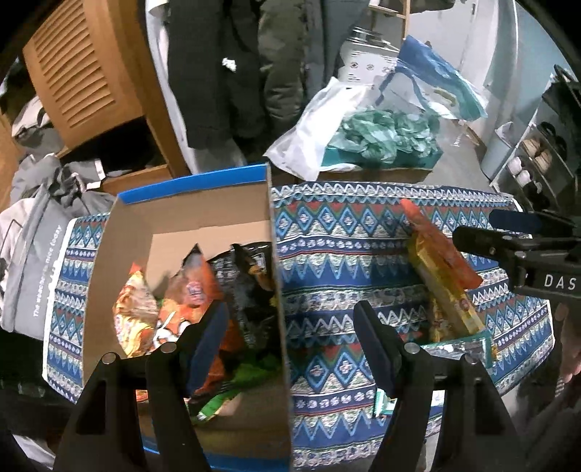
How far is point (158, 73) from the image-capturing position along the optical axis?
1.187ft

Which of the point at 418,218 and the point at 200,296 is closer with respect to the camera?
the point at 200,296

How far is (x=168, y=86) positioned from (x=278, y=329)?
584 millimetres

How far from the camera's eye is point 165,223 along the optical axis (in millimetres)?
315

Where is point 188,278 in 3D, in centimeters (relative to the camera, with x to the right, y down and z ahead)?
(-10.2, 3.4, 20.7)

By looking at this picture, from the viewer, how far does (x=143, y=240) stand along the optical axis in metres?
0.309

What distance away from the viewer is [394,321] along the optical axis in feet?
0.877

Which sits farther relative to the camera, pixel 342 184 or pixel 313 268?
pixel 342 184

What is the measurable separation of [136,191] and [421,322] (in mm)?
440

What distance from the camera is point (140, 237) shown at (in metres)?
0.298

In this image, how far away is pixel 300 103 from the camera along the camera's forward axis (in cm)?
41.9

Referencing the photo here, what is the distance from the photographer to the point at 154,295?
0.946 feet

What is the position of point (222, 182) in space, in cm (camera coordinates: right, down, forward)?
(-8.2, -7.5, 25.5)

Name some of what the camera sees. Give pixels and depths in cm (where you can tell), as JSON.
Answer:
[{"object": "shoe rack", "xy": [537, 156]}, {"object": "grey bag", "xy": [36, 261]}, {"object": "louvred wooden cabinet", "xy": [84, 80]}, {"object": "cardboard box", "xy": [203, 218], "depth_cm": 31.5}]

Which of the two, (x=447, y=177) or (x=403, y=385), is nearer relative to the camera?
(x=403, y=385)

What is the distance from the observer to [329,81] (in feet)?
1.265

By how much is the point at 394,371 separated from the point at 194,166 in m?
0.701

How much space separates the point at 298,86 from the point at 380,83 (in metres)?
0.221
